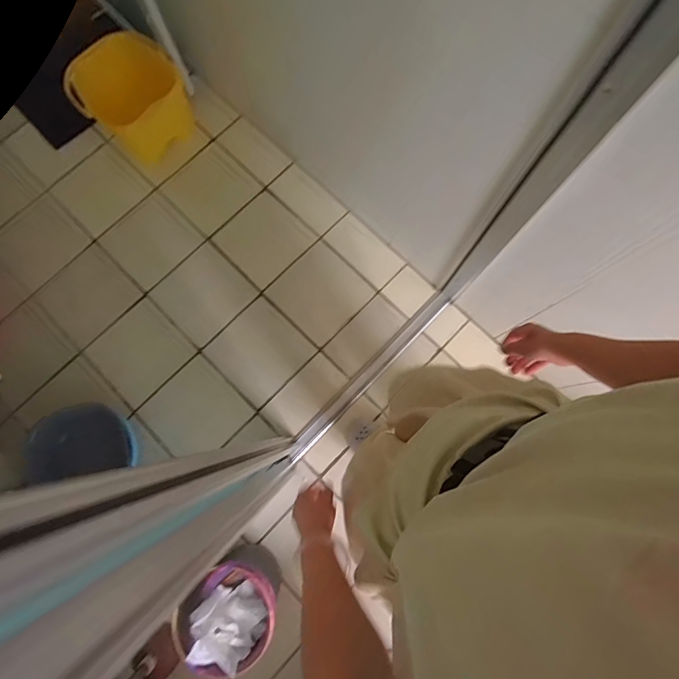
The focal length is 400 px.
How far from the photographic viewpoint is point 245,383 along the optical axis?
138.2 cm

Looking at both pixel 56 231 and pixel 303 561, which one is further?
pixel 56 231

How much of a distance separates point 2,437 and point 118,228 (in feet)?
2.71

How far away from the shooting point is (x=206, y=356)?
1400mm

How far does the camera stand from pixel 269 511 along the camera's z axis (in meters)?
1.26

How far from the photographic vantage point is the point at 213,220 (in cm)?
150.3

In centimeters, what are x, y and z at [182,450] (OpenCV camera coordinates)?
(-50.4, 35.7, 127.3)

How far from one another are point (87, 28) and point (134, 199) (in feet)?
3.42

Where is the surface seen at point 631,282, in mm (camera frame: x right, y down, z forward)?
(559, -110, 758)

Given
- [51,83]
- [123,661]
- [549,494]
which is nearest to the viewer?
[549,494]

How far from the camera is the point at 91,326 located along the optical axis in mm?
1443

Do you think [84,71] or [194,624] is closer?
[194,624]

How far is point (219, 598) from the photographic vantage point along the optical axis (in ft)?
3.41

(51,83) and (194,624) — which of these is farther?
(51,83)

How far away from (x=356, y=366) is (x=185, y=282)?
2.325ft

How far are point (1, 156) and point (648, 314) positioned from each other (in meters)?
2.26

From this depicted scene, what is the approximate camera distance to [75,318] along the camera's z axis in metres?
1.45

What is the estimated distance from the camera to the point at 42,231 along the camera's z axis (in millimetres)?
1523

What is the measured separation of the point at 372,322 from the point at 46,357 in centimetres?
116.6

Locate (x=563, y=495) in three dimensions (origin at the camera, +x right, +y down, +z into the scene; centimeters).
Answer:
(13.4, 9.3, 23.6)

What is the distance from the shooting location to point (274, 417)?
1356 millimetres

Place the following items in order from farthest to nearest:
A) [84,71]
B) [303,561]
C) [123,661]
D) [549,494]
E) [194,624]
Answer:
1. [84,71]
2. [123,661]
3. [194,624]
4. [303,561]
5. [549,494]

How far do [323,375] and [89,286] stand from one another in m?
0.94
